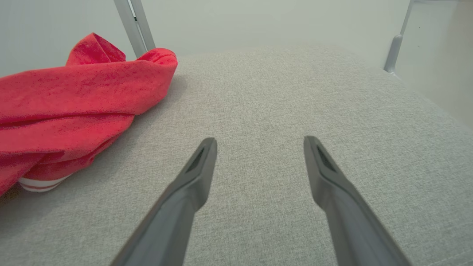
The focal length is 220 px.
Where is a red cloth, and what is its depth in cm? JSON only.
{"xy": [50, 115], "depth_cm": 19.5}
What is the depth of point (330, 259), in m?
0.168
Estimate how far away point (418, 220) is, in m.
0.183
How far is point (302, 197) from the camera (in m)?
0.196
